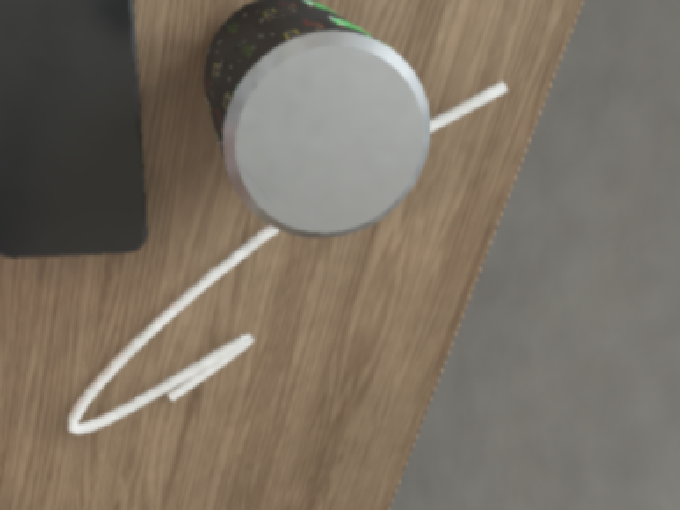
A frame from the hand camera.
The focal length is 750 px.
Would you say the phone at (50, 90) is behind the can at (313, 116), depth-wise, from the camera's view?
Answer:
Yes
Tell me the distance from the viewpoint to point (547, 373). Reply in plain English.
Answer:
From where the picture was taken, point (547, 373) is about 0.818 m away.
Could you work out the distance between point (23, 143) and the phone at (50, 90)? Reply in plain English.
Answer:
distance from point (23, 143) to the phone at (50, 90) is roughly 0.027 m
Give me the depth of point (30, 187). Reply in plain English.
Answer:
Judging by eye, point (30, 187) is 0.343 m from the camera.
